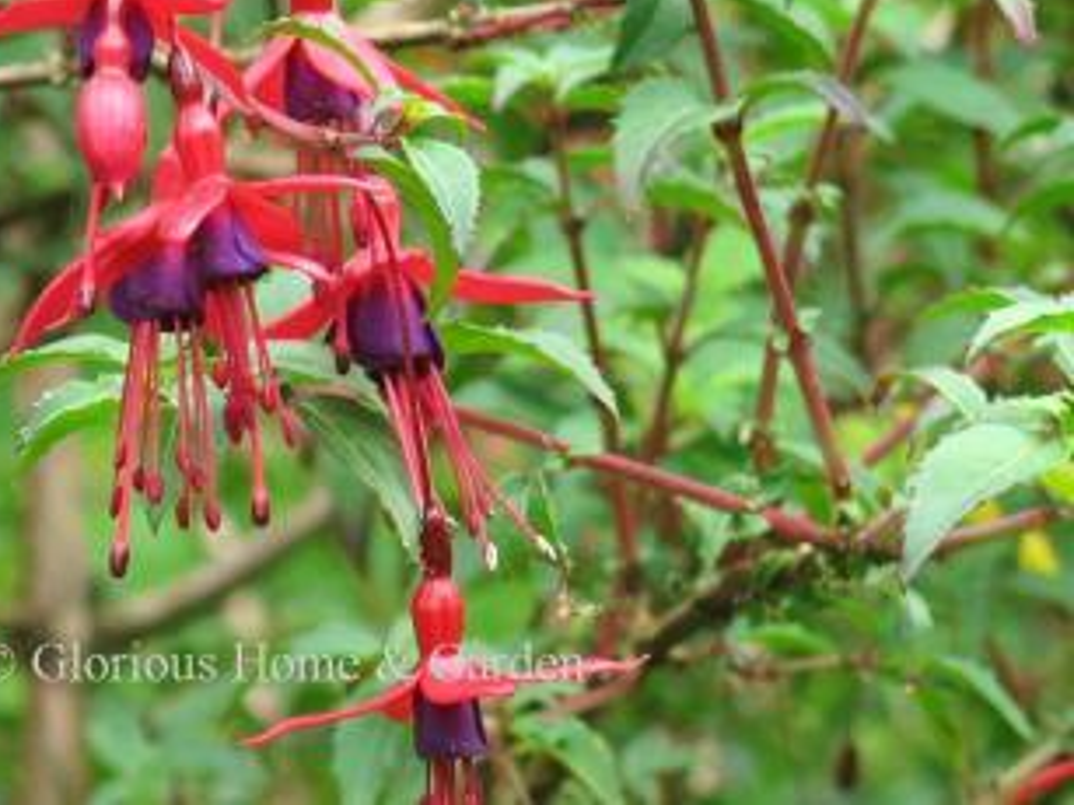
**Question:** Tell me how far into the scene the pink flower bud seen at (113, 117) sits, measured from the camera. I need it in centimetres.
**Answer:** ~49.7 cm

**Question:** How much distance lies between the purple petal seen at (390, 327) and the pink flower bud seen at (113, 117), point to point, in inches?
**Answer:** ~2.1 in

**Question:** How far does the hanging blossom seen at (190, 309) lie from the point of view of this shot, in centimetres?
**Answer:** ~50.9 cm

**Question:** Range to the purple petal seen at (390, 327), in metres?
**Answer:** ~0.521 m

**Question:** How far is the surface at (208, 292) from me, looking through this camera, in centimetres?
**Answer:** ~51.6 cm

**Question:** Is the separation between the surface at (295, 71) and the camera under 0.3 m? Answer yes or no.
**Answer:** no

